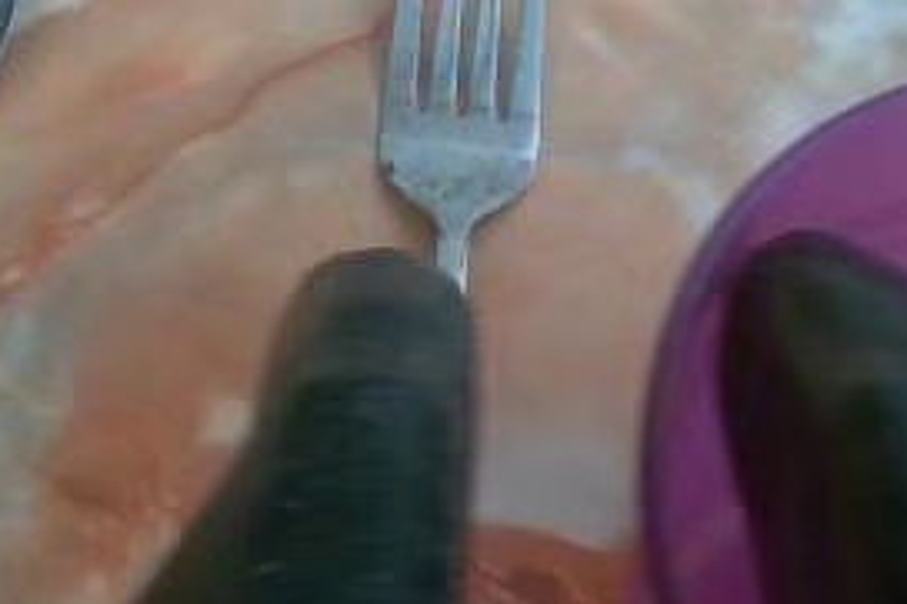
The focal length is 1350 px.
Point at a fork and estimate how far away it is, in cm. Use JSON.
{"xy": [458, 148], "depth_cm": 20.5}
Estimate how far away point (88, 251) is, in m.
0.191
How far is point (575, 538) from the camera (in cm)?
17.8
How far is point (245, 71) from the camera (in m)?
0.210
